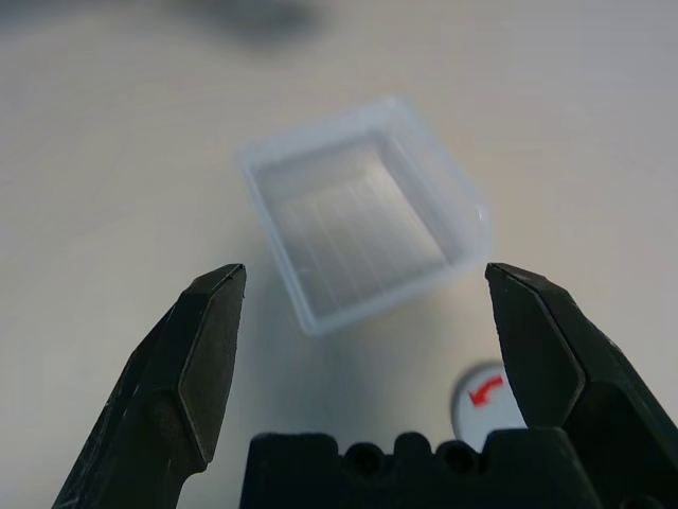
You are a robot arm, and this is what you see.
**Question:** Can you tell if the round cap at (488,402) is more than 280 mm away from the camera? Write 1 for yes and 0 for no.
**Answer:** 0

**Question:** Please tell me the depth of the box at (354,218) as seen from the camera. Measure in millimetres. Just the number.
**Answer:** 253

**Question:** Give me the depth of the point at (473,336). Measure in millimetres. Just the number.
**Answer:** 212

